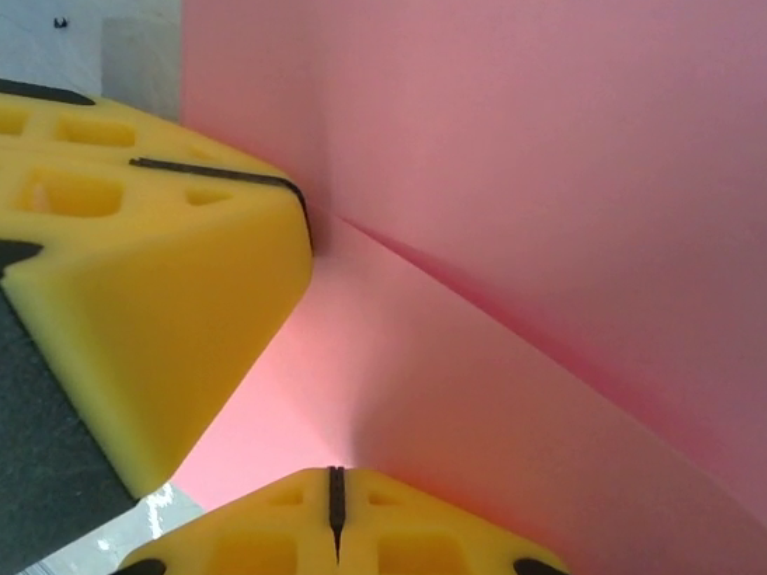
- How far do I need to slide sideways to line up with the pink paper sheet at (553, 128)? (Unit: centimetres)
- Right by 2.2cm.
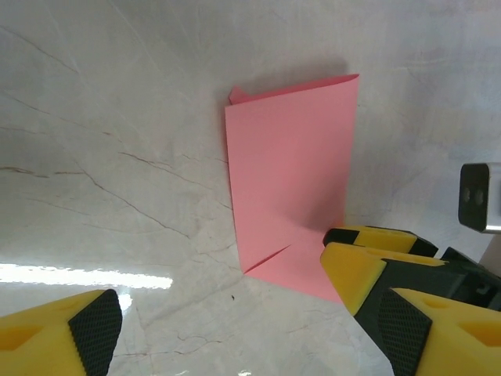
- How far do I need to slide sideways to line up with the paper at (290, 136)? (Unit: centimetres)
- Right by 2.5cm.
